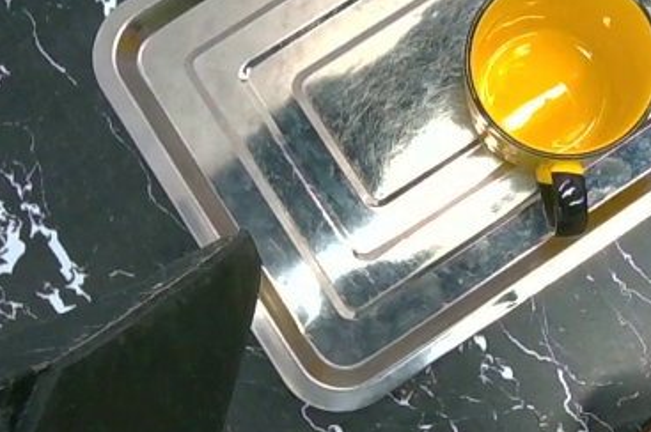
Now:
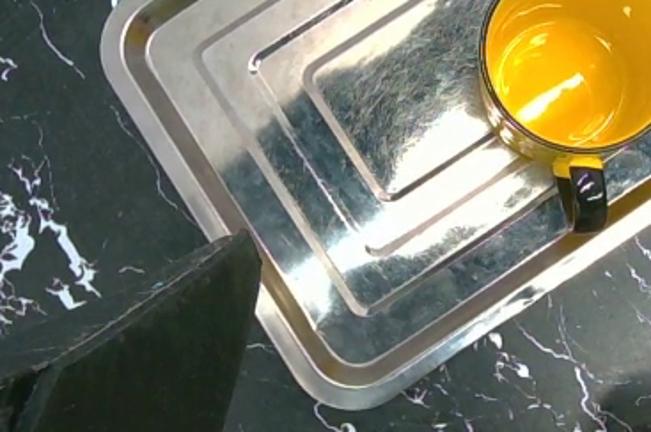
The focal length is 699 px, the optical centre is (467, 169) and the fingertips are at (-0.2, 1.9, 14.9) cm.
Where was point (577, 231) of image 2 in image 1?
[559, 235]
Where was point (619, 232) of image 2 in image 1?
[601, 237]
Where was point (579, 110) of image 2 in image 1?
[562, 118]
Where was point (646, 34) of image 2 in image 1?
[626, 44]
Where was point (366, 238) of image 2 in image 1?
[353, 242]
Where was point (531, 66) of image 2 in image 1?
[515, 75]
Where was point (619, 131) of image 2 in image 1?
[601, 138]
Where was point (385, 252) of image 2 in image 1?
[372, 256]
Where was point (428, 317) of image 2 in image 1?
[414, 320]
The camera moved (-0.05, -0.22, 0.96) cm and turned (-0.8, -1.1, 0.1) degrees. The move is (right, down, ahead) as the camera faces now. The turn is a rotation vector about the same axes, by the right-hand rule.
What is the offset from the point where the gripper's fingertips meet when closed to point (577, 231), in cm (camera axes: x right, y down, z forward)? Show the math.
Same point in image 1: (559, 235)
Lens distortion: small
With the camera's turn undone = (559, 235) rotated by (0.8, 1.1, -0.1) degrees = (573, 225)
Parallax in y = 225 - 231 = -6 px, too small to triangulate
Depth by eye: about 31.1 cm
Right of the camera = (x - centre x) * depth / focal length = (577 - 467) * 31.1 / 699 = 4.9 cm
Down from the camera = (y - centre y) * depth / focal length = (231 - 169) * 31.1 / 699 = 2.8 cm
From the fingertips = (right, down, depth) - fingertips = (4.9, 2.8, 31.1) - (-0.2, 1.9, 14.9) = (5.1, 0.9, 16.2) cm
Between the fingers? no
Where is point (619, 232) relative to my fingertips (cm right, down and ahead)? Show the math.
Same point in image 1: (601, 237)
Lens distortion: small
With the camera's turn undone = (601, 237) rotated by (0.8, 1.1, -0.1) degrees = (615, 227)
Parallax in y = 227 - 232 = -5 px, too small to triangulate
Depth by eye: about 36.9 cm
Right of the camera = (x - centre x) * depth / focal length = (619 - 467) * 36.9 / 699 = 8.0 cm
Down from the camera = (y - centre y) * depth / focal length = (232 - 169) * 36.9 / 699 = 3.3 cm
From the fingertips = (right, down, depth) - fingertips = (8.0, 3.3, 36.9) - (-0.2, 1.9, 14.9) = (8.2, 1.4, 22.0) cm
Between the fingers? no
